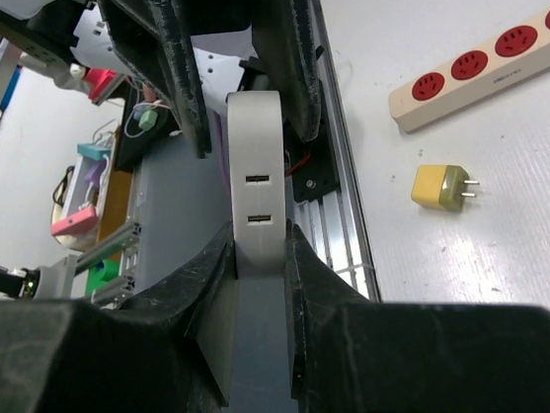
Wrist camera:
Edge to edge, the yellow plug spans 49 millimetres.
The estimated depth of the yellow plug from the camera is 379 millimetres.
